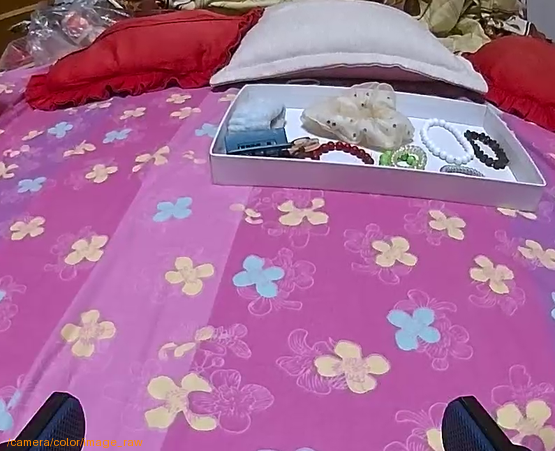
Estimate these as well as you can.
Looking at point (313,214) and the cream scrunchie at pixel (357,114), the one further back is the cream scrunchie at pixel (357,114).
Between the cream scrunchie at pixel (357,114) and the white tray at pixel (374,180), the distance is 118 millimeters.
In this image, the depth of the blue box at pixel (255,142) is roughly 431 millimeters.
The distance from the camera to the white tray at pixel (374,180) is 398 millimeters.
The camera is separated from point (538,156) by 480 millimeters.
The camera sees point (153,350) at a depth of 262 millimeters.
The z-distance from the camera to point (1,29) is 1210 millimeters.
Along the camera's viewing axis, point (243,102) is 488 millimeters out.
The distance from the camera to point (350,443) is 210 millimeters.
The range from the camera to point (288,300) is 296 millimeters.
